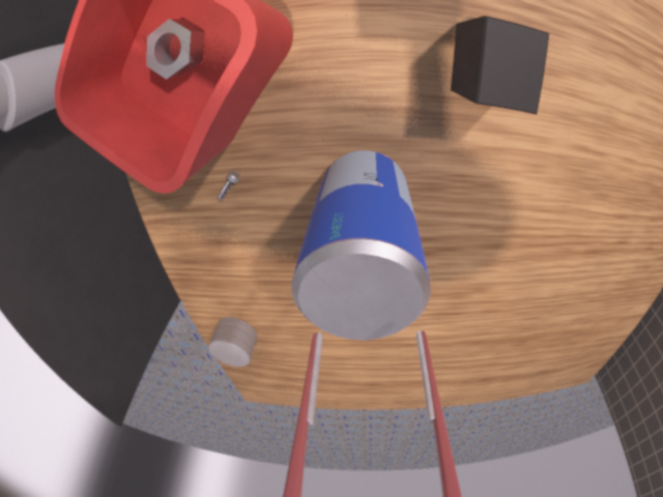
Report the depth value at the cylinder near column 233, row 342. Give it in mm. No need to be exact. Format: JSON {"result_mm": 324}
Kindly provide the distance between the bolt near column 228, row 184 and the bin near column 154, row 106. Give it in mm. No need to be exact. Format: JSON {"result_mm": 96}
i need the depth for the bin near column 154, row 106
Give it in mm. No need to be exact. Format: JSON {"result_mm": 202}
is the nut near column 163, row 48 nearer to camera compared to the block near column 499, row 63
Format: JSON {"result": false}
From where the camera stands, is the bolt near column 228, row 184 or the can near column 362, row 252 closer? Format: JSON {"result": "can"}
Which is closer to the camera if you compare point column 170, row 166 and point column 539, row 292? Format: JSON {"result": "point column 170, row 166"}
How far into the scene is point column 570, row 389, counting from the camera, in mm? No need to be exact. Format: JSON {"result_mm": 1812}
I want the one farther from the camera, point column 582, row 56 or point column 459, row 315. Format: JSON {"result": "point column 459, row 315"}
